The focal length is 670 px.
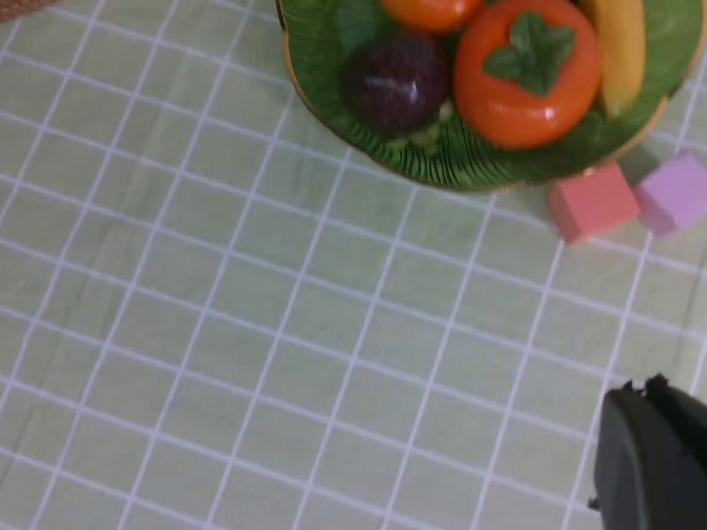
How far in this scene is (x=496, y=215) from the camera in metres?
0.409

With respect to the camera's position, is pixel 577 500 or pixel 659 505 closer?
pixel 659 505

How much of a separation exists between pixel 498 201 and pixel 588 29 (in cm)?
10.8

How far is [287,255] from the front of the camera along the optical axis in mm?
415

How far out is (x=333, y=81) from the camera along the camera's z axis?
0.408m

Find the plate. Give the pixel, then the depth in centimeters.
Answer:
(336, 104), 39.5 centimeters

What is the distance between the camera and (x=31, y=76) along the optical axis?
1.482 feet

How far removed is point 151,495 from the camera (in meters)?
0.396

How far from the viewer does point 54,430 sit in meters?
0.408

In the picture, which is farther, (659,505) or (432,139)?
(432,139)

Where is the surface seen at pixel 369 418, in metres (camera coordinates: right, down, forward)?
(0.009, 0.091, 0.392)

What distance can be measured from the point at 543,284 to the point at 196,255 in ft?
0.701

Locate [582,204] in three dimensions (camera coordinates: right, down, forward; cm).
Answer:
(12.8, -3.4, 36.9)

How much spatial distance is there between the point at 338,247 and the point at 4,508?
25.0cm

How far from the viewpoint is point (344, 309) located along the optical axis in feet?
1.332

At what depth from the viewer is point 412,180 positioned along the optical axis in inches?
16.42

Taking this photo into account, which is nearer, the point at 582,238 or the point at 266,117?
the point at 582,238

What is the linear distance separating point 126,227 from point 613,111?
304 millimetres
